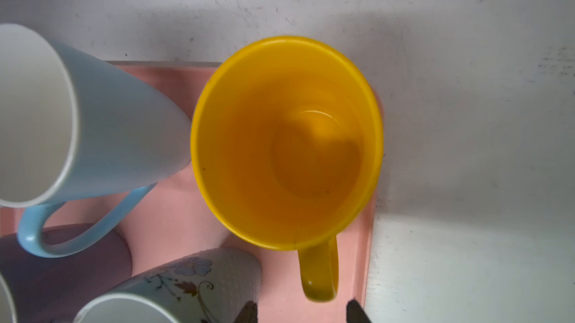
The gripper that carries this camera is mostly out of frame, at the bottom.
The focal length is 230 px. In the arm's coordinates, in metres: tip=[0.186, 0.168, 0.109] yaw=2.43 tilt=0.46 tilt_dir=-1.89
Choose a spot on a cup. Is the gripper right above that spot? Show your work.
Cup: at (78, 132)
Spot straight below the gripper: (308, 293)
Error right in the image: about -0.104 m
Error up in the image: about 0.070 m
Image right, in the arm's axes = (cos(yaw), sin(yaw)) = (cos(2.43), sin(2.43)) = (-0.757, 0.653)
Image up, in the arm's axes = (-sin(yaw), cos(yaw)) = (-0.653, -0.757)
Move = error right * image right + error up * image up = -0.104 * (-0.757, 0.653) + 0.070 * (-0.653, -0.757) = (0.033, -0.121) m
New position = tip + move = (0.186, 0.168) + (0.033, -0.121) = (0.219, 0.047) m
Length of the move = sqrt(0.033^2 + (-0.121)^2) = 0.125 m
Lined up (within 0.02 m)? 0.125 >= 0.02, so no
